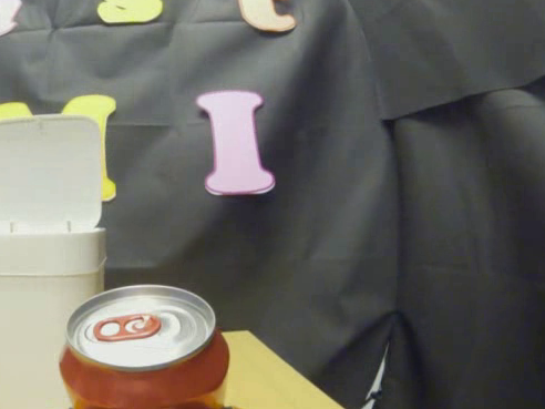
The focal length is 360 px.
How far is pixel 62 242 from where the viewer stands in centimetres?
28.7

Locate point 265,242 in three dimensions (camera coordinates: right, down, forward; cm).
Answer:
(-1.6, 10.1, 85.5)

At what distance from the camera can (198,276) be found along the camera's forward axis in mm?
796

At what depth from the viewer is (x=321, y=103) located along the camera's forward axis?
940 mm

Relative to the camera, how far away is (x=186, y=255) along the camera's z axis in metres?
0.79

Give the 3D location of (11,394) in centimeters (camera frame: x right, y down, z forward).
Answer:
(-26.1, 22.5, 24.7)

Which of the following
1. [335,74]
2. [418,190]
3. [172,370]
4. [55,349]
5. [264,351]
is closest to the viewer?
[172,370]

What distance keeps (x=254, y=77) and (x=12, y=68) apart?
65.7 cm

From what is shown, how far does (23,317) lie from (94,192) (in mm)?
248

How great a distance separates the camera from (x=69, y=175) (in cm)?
45.1

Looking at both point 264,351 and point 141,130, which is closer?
point 264,351

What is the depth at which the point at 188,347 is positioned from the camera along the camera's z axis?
0.316 feet

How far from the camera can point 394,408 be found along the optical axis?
2.782ft

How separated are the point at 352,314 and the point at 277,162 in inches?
18.79

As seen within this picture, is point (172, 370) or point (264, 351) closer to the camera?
point (172, 370)

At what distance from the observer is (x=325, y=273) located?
892 mm

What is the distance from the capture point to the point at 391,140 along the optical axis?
94.1 cm

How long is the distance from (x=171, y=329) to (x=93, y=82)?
2.952 ft

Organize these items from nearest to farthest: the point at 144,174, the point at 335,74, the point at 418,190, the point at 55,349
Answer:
the point at 55,349 < the point at 144,174 < the point at 418,190 < the point at 335,74

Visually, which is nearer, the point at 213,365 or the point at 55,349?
the point at 213,365

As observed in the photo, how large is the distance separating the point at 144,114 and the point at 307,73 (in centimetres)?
45.5

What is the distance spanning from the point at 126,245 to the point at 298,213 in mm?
424

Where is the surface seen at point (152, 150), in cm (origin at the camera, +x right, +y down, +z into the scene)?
(-27.6, -15.2, 80.8)
